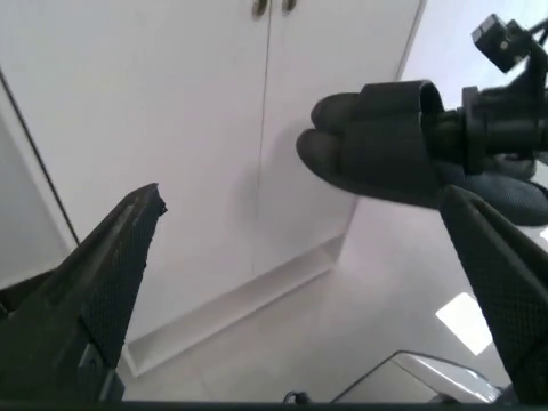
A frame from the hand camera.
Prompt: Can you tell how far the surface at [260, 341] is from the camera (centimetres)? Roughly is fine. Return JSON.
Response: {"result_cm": 74}

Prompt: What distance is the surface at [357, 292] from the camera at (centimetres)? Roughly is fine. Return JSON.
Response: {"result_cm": 84}

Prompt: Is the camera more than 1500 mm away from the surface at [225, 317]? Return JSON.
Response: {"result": false}

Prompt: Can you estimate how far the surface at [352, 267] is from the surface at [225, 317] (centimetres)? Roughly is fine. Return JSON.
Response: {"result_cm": 32}

